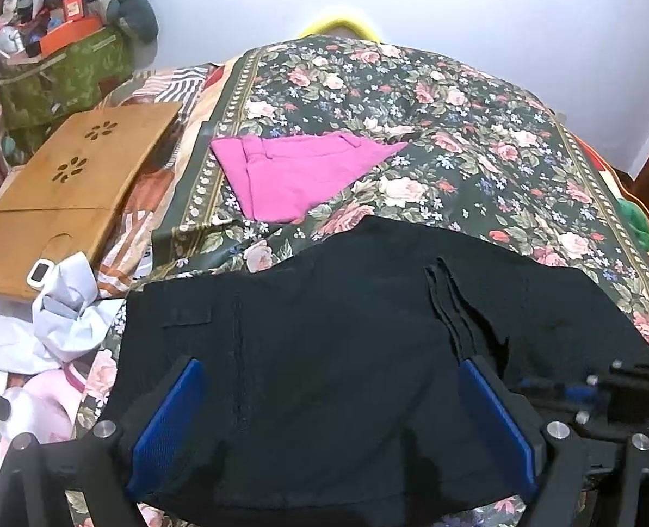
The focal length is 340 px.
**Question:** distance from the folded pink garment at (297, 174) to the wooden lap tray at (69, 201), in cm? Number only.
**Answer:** 37.9

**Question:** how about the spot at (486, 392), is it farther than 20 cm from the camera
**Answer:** no

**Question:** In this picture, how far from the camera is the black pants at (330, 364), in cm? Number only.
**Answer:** 20.9

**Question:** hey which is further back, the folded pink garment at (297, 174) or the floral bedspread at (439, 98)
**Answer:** floral bedspread

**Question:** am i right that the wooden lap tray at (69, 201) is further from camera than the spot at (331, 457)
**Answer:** yes

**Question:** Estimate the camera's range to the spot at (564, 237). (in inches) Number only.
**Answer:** 14.8

